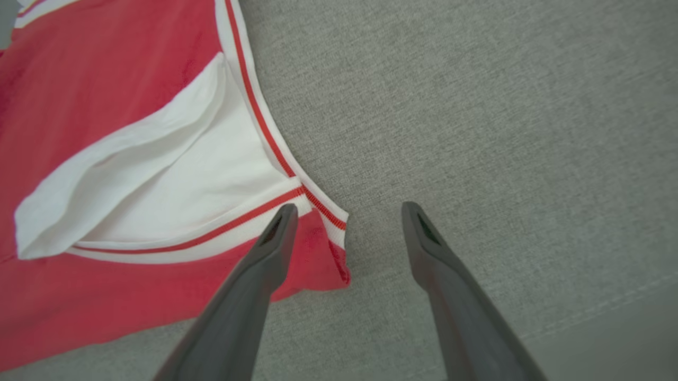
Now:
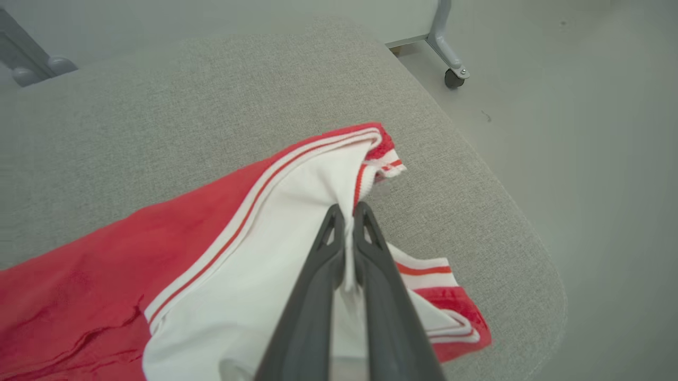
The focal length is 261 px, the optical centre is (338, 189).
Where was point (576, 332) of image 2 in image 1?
out of view
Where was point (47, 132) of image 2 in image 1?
out of view
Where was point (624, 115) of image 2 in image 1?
out of view
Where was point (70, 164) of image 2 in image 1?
out of view
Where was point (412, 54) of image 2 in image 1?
out of view
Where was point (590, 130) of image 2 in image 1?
out of view
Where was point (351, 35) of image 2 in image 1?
out of view
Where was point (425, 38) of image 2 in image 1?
out of view
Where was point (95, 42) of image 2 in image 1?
out of view
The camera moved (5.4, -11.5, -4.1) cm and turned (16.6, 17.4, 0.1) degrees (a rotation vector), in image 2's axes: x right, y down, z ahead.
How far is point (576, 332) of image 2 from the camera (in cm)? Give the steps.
Match in image 1: out of view, so can't triangulate
Estimated depth ~ 57.6 cm
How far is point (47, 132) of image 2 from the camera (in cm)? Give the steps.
Match in image 1: out of view, so can't triangulate
Estimated depth ~ 23.6 cm
